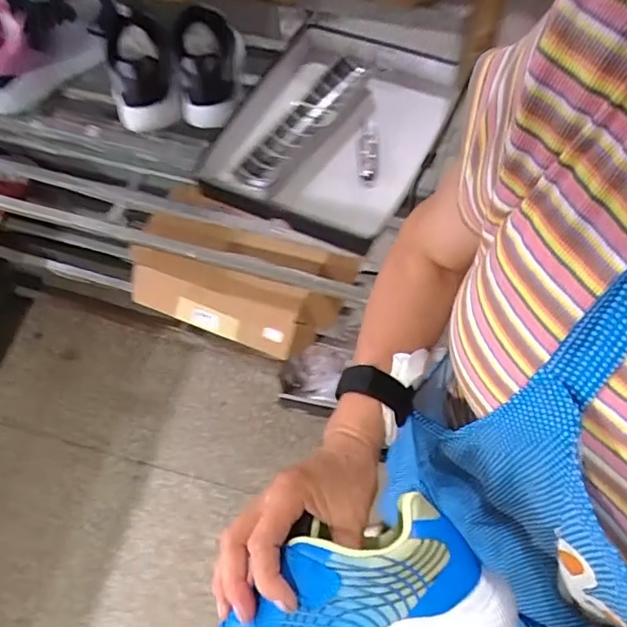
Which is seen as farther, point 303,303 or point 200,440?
point 200,440

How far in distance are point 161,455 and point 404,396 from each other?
3.489 feet

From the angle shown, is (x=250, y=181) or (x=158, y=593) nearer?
(x=250, y=181)

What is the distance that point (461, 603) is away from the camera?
297mm

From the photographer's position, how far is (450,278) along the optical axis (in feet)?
1.313

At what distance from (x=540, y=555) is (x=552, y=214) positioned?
0.274 meters

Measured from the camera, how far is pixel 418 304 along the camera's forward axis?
15.62 inches

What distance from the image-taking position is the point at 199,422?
1346 millimetres

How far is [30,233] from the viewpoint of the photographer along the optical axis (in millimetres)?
1254

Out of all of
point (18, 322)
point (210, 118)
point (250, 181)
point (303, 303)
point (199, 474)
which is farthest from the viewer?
point (18, 322)

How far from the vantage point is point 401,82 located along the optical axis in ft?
2.238

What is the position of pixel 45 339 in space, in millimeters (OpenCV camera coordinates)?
(-758, 72, 1446)

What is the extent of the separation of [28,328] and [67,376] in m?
0.197

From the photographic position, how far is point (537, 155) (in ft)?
0.787

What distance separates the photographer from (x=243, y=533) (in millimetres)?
317

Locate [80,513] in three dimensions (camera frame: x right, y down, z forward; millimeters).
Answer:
(-564, 484, 1237)

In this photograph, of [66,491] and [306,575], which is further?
[66,491]

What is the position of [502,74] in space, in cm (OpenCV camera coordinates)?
(10.3, -13.0, 27.9)

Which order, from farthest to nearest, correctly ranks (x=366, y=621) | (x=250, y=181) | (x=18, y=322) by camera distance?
(x=18, y=322) > (x=250, y=181) > (x=366, y=621)

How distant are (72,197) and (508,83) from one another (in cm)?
98.2

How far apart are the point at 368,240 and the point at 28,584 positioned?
46.16 inches

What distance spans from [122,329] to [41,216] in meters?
0.504

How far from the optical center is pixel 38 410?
1.358 m
